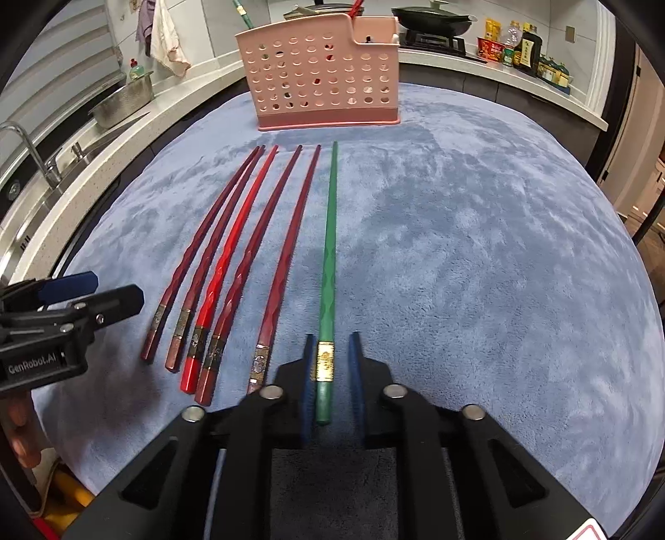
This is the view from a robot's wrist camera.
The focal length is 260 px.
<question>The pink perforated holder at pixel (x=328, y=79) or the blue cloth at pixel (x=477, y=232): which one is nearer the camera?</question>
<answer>the blue cloth</answer>
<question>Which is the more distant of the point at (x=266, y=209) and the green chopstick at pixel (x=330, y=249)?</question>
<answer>the point at (x=266, y=209)</answer>
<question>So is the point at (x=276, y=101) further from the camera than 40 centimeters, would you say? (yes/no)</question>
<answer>no</answer>
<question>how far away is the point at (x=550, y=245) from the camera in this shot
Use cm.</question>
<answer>14.1 centimeters</answer>
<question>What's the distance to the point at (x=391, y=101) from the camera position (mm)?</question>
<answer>241 millimeters</answer>
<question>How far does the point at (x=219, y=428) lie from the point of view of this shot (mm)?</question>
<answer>64 millimeters</answer>
